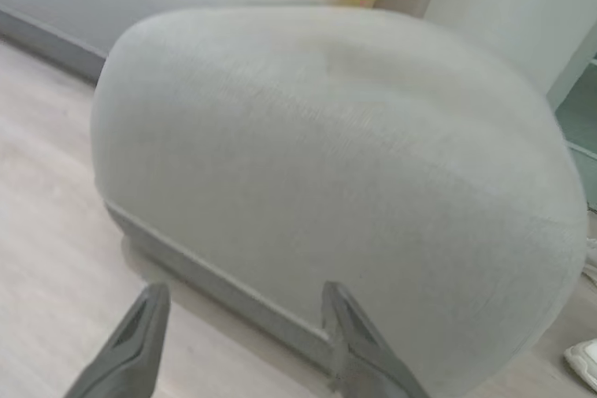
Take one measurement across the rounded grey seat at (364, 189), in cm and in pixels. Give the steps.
Actual size ≈ 56.3 cm
Opposite edges: (107, 57), (569, 294)
Size in the image = √((569 - 107)² + (294 - 57)²) = 519 px
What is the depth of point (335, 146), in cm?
37.6
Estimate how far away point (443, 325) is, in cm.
37.5
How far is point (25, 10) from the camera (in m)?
1.07
